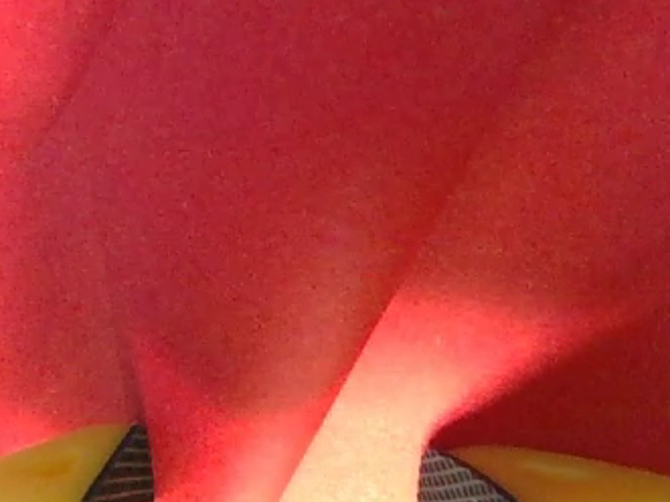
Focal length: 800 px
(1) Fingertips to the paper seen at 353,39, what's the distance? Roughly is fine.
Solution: ~5 cm
